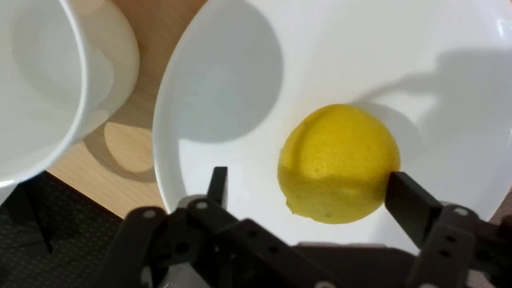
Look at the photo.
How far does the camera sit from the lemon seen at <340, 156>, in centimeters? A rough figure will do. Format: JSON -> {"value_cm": 16}
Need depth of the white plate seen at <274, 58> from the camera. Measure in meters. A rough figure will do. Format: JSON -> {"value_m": 0.19}
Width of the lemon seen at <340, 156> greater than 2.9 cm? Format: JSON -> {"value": true}
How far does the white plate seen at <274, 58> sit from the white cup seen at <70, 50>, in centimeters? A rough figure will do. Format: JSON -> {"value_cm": 12}
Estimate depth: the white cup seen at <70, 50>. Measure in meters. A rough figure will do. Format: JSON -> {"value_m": 0.18}
